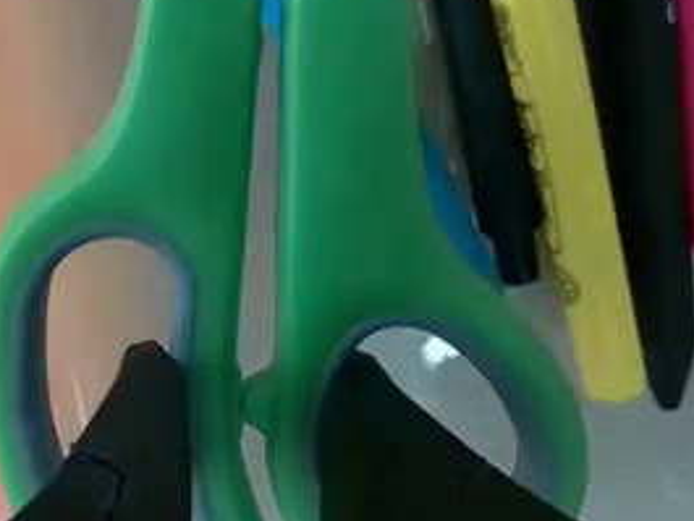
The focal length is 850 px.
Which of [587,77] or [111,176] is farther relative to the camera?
[587,77]

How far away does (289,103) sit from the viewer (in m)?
0.09

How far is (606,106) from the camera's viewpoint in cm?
13.2

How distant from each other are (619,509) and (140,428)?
0.11m

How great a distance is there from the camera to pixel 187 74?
84 millimetres

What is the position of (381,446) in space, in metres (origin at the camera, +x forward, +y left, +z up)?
(0.080, -0.003, -0.017)

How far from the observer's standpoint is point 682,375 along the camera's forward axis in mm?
146

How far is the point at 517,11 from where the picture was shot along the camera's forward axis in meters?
0.12

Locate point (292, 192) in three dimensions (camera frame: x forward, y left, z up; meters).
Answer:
(0.088, 0.006, 0.007)

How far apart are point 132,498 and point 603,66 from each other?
0.311 feet

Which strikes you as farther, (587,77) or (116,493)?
(587,77)

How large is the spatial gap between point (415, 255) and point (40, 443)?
4.8 centimetres

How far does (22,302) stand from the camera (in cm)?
9.0

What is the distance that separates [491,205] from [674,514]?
2.88 inches

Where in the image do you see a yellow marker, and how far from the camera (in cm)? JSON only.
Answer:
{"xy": [532, 61], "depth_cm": 12.2}

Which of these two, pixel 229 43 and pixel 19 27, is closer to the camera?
pixel 229 43

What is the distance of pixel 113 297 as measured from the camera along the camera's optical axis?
14.4 centimetres

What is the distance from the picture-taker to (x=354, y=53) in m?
0.08
